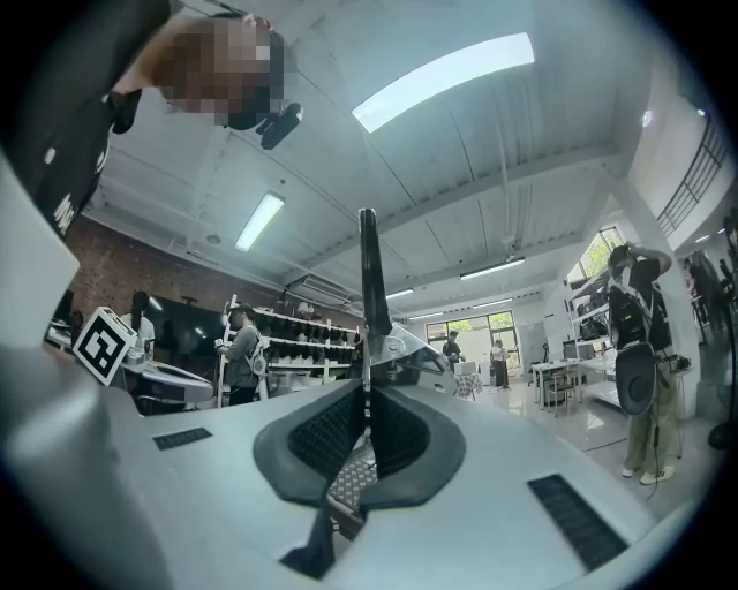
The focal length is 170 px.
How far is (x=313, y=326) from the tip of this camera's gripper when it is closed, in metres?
3.484

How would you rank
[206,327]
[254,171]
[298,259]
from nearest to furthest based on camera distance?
[254,171] < [206,327] < [298,259]

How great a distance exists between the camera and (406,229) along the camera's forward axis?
2.362 m

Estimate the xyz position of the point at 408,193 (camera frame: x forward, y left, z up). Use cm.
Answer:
(177.8, -47.3, 112.9)

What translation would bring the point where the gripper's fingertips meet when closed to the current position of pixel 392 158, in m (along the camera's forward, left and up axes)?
(1.294, -0.252, 1.331)

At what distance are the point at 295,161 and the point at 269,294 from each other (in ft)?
8.924

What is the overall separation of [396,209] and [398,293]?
2.029 meters

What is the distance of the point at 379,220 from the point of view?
7.215ft

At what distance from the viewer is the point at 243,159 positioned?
125.3 centimetres

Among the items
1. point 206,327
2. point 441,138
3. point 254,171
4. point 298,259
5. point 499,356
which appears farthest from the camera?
point 499,356

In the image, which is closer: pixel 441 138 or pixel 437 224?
pixel 441 138

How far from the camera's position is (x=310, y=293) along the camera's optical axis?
12.587ft

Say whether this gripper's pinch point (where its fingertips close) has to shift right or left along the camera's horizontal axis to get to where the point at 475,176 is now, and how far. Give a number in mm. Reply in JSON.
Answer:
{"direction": "right", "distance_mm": 1180}

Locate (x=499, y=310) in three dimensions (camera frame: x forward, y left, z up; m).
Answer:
(4.294, -3.846, -0.519)

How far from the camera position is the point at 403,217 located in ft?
6.591

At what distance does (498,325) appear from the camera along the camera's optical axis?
4205 mm

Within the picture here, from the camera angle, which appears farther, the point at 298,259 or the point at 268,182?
the point at 298,259

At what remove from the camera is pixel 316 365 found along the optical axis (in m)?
3.169

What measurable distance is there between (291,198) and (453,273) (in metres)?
3.104

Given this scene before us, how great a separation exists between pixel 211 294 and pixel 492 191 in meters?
4.275

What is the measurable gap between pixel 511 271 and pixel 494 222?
1956 millimetres

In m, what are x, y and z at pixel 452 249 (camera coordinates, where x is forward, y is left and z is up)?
(2.749, -1.466, 0.740)

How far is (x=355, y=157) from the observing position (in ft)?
4.574

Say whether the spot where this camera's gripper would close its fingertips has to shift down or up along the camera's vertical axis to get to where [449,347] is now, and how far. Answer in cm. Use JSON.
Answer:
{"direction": "down", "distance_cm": 128.8}

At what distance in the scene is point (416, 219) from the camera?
6.266 ft

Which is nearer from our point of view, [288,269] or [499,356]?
[288,269]

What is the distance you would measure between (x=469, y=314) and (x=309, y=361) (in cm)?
458.8
